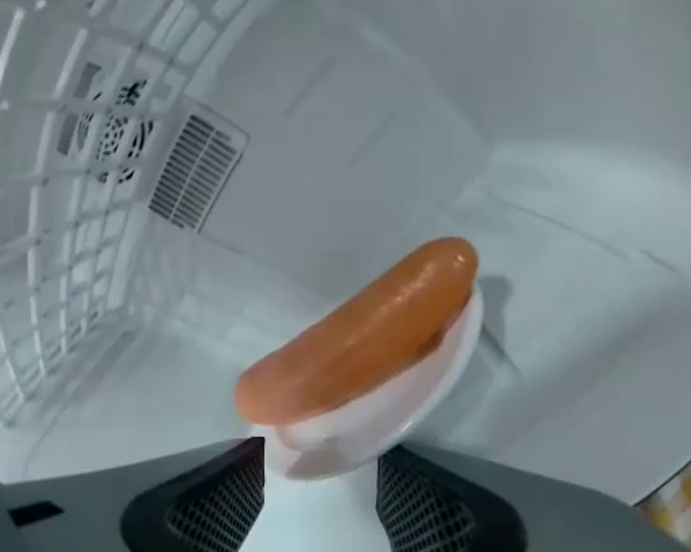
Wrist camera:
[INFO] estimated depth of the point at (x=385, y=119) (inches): 6.1
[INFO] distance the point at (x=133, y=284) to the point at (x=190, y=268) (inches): 2.9
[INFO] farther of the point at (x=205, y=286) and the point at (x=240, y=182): point at (x=205, y=286)
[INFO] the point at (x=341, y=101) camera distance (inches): 6.0
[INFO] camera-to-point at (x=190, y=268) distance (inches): 7.7
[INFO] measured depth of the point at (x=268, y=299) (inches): 8.2
